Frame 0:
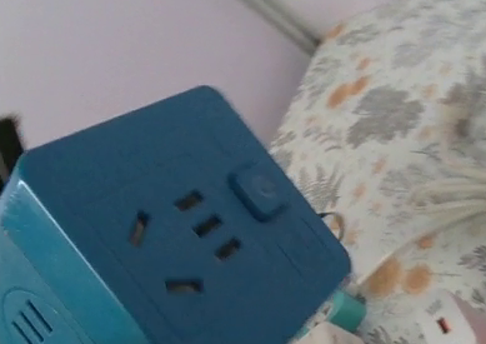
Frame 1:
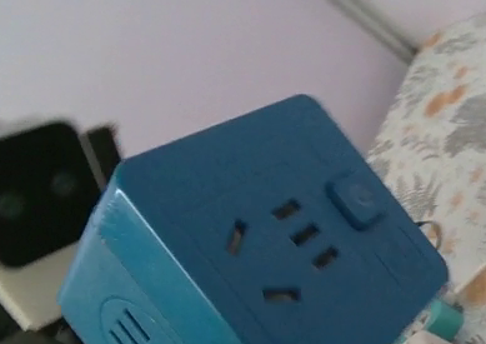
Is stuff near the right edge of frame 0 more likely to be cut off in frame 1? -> yes
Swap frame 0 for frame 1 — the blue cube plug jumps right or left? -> right
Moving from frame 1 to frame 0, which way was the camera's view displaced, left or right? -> right
